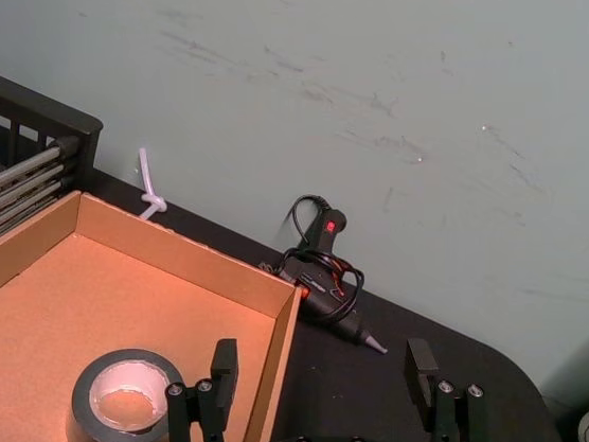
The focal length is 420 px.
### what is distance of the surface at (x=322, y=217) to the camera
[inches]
Around 16.4 inches.

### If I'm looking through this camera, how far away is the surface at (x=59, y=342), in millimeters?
Roughly 269 millimeters.

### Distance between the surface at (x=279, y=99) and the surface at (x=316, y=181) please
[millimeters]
About 88 millimeters, straight-line.

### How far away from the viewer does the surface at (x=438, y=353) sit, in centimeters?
Roughly 41.0 centimeters.

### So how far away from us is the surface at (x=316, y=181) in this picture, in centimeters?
Somewhere near 42.1 centimeters.

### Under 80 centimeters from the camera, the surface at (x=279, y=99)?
yes

